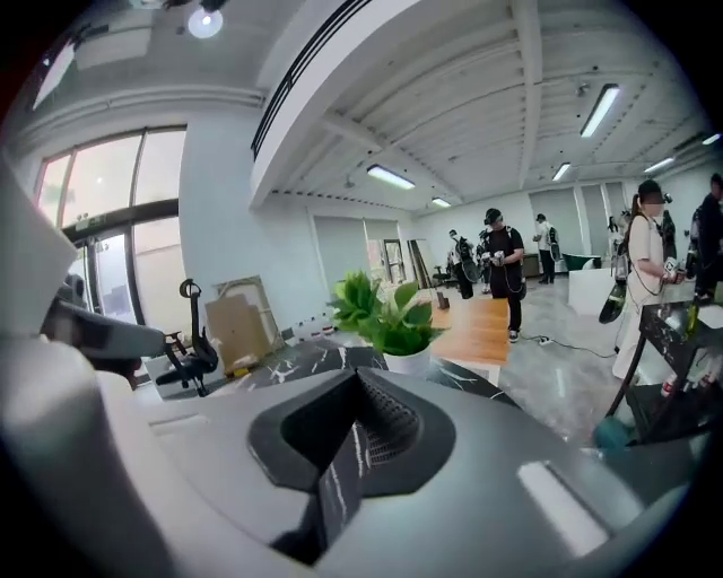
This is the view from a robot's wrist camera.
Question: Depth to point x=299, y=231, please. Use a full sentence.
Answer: The z-distance from the camera to point x=299, y=231 is 10.1 feet.

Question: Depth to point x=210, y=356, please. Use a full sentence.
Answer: The z-distance from the camera to point x=210, y=356 is 3.9 feet.

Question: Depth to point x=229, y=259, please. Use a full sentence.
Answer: The z-distance from the camera to point x=229, y=259 is 7.5 feet.

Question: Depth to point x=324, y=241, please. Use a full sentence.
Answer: The z-distance from the camera to point x=324, y=241 is 11.5 feet.

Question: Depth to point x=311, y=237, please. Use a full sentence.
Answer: The z-distance from the camera to point x=311, y=237 is 10.6 feet.

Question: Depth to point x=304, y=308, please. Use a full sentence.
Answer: The z-distance from the camera to point x=304, y=308 is 10.1 feet.

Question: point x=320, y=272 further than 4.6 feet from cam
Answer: yep

